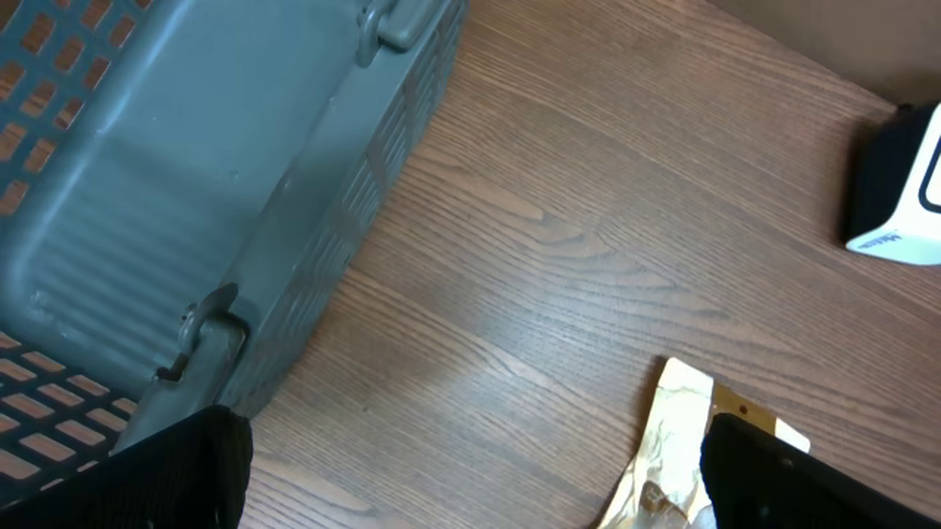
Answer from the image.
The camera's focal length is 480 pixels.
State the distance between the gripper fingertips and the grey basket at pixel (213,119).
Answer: Roughly 0.400 m.
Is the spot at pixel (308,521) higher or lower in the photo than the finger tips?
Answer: Lower.
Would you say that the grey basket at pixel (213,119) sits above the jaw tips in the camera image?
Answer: Yes.
